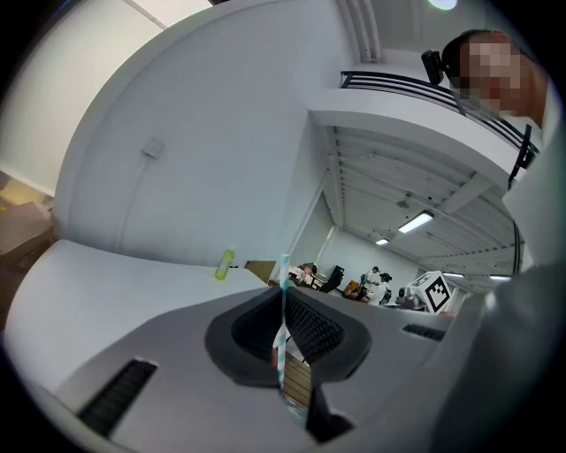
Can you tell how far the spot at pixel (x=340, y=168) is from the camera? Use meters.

2.122 m

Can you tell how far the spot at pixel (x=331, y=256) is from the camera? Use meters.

5.169 m

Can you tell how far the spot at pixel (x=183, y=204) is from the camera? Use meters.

0.593 m

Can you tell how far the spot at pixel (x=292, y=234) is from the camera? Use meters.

1.871 m

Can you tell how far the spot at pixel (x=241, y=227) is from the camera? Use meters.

1.017 m

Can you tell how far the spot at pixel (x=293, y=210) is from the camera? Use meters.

1.613 m

